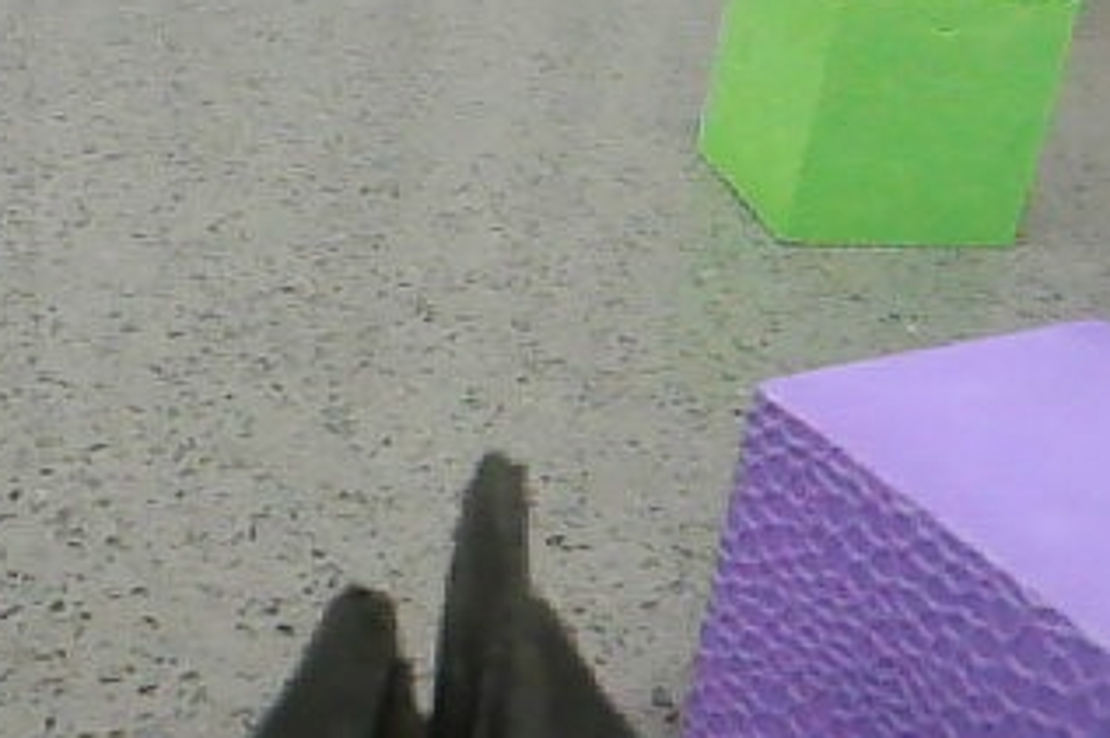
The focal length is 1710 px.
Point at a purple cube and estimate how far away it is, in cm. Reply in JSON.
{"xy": [1069, 669], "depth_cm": 16.8}
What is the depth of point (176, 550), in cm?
26.0
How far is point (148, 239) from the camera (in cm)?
36.1
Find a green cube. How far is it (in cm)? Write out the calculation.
Location: (884, 82)
Edge pixels: (714, 54), (1047, 122)
Size in pixels = sqrt((1047 - 714)**2 + (122 - 54)**2) = 340 px
Real size ~ 8.2 cm
Depth = focal length * real size / size in pixels = 1710 * 8.2 / 340 = 41.2 cm
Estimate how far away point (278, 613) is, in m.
0.25
